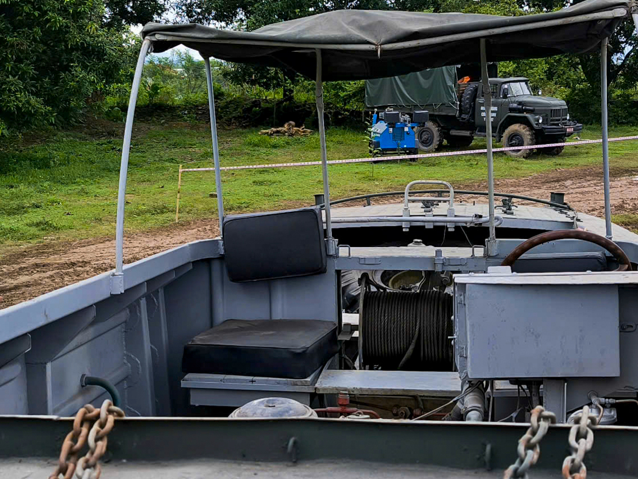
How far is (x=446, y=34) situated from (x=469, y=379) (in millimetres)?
1374

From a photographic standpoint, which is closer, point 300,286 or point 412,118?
point 300,286

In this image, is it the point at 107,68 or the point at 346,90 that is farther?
the point at 346,90

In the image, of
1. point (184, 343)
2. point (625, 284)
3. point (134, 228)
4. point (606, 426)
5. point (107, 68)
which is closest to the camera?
point (606, 426)

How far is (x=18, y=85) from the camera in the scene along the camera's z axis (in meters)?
14.0

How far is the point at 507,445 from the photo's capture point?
175 centimetres

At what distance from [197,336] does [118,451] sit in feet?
7.37

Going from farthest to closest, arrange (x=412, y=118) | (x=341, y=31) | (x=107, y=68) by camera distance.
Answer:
1. (x=412, y=118)
2. (x=107, y=68)
3. (x=341, y=31)

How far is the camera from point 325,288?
454cm

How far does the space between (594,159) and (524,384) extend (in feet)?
45.7

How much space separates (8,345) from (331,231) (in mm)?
2212

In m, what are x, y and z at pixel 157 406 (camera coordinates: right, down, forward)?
(-0.77, 0.80, 4.15)

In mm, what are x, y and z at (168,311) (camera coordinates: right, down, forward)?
(-773, 372, 4452)

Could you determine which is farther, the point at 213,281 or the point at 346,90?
the point at 346,90

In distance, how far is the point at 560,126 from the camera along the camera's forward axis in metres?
17.2

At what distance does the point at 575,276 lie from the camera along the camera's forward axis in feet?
9.50

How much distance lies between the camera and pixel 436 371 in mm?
4135

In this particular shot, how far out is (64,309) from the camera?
3.11m

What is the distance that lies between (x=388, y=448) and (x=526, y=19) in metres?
2.15

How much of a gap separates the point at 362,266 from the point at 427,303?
1.34 feet

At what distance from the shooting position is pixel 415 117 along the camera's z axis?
59.4 ft

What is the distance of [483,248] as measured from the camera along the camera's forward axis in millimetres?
4431

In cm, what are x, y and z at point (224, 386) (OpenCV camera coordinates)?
(-42, 66, 387)
